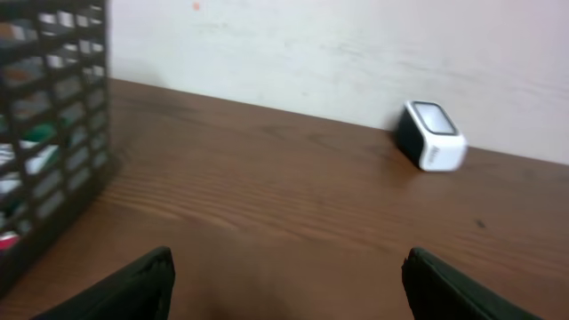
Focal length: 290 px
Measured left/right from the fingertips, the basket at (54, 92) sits 17.5 centimeters left.
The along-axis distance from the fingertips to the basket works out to 14.5 centimeters.
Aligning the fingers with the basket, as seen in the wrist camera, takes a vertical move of 2.3 centimeters up.
